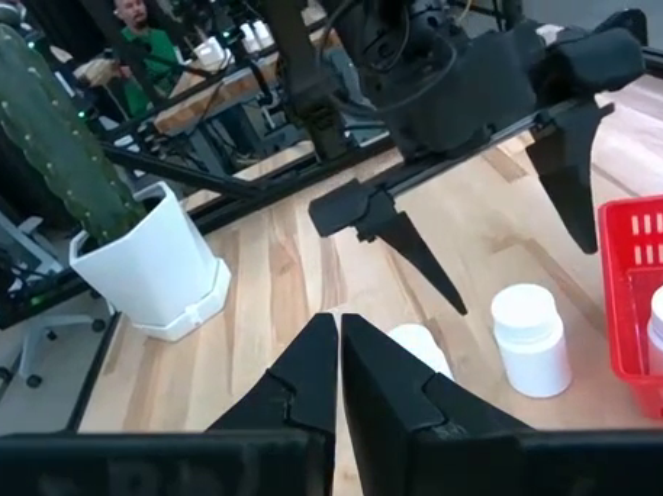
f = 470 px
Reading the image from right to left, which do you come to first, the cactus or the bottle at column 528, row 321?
The bottle
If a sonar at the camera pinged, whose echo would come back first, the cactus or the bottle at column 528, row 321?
The bottle
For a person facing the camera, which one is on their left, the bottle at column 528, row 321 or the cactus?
The bottle
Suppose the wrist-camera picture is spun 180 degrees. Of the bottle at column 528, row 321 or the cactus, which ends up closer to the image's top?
The bottle
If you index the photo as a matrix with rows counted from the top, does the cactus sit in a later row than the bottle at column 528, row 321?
No
